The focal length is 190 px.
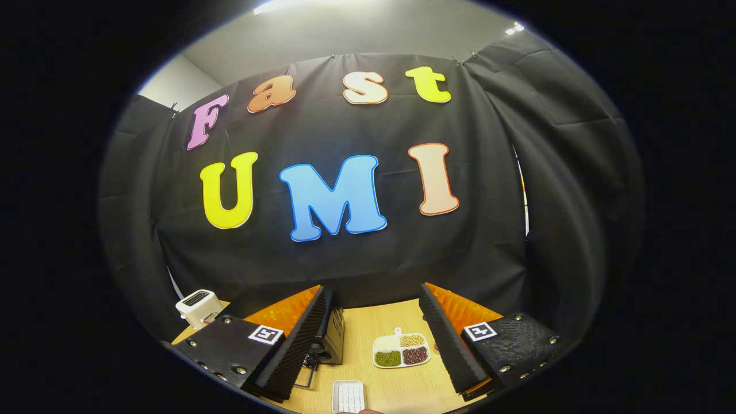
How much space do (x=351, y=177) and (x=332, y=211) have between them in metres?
0.146

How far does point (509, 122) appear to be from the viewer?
1.692 feet

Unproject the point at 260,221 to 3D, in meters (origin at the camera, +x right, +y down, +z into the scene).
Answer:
(-0.397, 0.041, 0.589)

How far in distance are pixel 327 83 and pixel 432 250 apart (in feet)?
2.921

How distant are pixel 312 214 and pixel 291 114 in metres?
0.450

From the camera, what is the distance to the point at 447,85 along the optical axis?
0.633 meters

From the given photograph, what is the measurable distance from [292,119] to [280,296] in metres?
0.787

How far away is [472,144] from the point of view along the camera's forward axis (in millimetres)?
628

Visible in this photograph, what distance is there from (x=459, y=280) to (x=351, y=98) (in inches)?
37.57

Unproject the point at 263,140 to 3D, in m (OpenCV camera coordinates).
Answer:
(-0.404, -0.305, 0.572)

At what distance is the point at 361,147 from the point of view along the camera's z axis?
24.38 inches

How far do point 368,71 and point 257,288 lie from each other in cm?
116.8

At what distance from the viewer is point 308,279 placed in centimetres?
61.8

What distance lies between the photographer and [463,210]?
651 millimetres

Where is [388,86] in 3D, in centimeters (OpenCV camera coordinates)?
(8.3, -60.6, 61.8)

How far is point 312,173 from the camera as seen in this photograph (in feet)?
1.981

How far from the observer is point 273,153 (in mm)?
582

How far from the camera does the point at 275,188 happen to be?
591 millimetres
